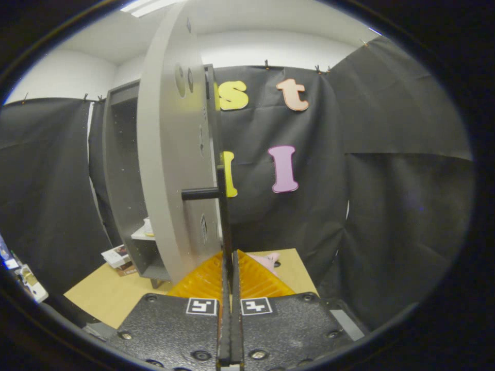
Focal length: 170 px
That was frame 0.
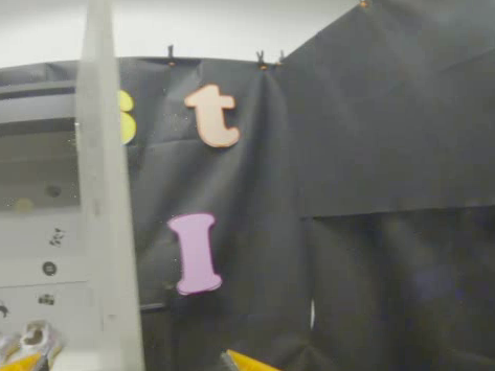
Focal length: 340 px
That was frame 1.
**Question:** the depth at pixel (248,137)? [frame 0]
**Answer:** 50.2 centimeters

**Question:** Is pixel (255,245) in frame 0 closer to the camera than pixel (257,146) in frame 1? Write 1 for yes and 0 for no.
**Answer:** 1

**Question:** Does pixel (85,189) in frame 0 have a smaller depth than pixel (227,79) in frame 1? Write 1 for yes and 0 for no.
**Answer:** 1

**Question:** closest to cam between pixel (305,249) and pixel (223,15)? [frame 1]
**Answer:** pixel (305,249)

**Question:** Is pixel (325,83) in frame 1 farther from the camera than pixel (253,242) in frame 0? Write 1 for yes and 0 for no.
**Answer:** 1

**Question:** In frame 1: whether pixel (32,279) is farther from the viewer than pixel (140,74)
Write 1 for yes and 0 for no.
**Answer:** 0

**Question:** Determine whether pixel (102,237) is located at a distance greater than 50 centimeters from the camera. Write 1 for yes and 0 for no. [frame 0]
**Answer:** 1

